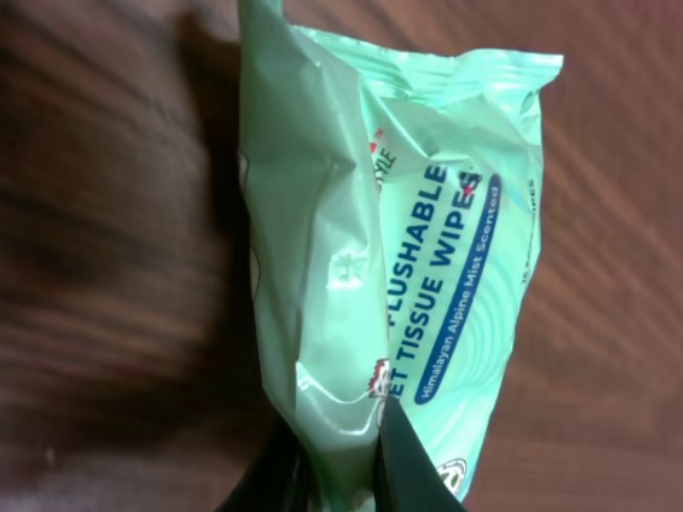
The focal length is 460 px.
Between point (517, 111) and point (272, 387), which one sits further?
point (517, 111)

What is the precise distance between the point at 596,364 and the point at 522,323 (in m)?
0.053

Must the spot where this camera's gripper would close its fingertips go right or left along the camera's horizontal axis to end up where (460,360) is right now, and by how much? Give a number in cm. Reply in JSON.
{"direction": "right", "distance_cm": 2.5}

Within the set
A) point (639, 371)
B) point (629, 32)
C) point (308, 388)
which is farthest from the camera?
point (639, 371)

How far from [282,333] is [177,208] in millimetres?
36

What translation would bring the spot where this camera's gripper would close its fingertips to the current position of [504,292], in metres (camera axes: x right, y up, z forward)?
(0.034, 0.027, 0.001)

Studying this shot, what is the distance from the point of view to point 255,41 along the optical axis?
0.227 ft

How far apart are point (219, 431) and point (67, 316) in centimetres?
4.1

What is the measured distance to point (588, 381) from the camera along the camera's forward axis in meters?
0.176

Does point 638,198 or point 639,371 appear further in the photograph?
point 639,371

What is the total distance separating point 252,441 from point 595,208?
0.420ft

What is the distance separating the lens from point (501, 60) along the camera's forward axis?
0.095 metres

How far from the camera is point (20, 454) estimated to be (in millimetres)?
84

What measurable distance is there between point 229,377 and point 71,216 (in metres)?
0.046

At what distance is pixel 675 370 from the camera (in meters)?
0.211

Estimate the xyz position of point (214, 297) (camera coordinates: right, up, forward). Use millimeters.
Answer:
(-26, -9, 95)

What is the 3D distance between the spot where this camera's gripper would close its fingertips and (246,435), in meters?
0.026

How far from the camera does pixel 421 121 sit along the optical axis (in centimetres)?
8.6

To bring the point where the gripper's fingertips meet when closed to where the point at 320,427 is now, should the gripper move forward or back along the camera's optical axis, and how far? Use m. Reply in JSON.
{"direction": "back", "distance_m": 0.026}

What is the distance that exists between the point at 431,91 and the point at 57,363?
0.286 feet

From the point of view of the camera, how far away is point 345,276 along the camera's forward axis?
67 mm

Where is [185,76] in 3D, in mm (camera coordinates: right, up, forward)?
(-28, 32, 82)

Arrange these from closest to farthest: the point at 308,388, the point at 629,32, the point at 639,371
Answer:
1. the point at 308,388
2. the point at 629,32
3. the point at 639,371

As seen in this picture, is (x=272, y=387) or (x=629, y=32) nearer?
(x=272, y=387)

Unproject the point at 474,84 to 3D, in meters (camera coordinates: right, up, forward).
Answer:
(0.027, 0.035, 0.094)

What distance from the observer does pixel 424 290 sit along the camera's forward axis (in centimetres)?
8.9

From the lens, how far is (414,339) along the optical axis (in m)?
0.091
